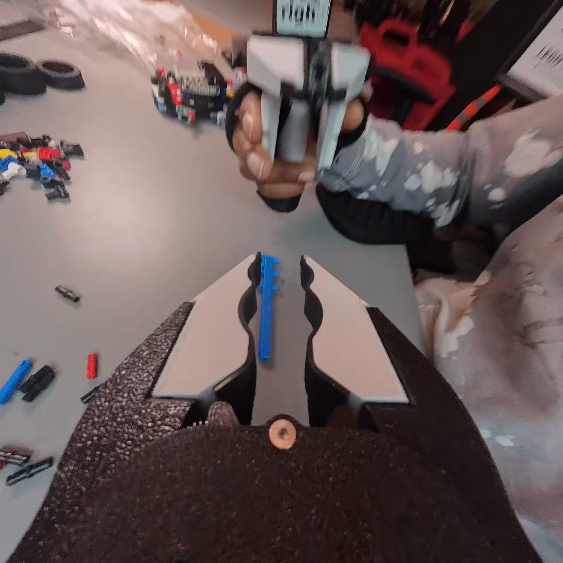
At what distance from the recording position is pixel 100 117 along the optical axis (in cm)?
28.3

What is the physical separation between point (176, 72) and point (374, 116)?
2.594 ft

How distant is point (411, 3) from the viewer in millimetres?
4012

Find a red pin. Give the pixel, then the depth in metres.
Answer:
(92, 365), 0.149 metres

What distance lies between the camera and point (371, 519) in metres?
0.04

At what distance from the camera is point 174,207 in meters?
0.24

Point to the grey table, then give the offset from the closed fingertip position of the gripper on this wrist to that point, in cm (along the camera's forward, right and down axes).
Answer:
(152, 243), offset (6.1, -11.7, -2.0)

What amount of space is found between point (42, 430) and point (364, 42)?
129.1 centimetres

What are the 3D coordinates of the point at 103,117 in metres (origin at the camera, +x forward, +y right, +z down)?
(0.284, -0.214, -0.197)

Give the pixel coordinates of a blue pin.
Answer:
(15, 381)

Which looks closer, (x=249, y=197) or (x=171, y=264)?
(x=171, y=264)

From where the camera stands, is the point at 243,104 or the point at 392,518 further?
the point at 243,104

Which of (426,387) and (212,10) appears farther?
(212,10)

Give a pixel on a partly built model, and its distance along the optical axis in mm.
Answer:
[192, 94], 318 mm

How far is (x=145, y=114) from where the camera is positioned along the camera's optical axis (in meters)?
0.31

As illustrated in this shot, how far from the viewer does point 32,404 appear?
0.14 meters

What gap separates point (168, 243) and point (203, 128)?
8.48 inches

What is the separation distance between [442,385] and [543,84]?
2.318 ft

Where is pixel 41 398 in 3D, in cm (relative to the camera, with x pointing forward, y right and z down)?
(13.8, -14.0, 6.8)

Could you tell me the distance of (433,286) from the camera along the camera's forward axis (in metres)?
0.31

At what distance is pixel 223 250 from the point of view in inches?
9.19
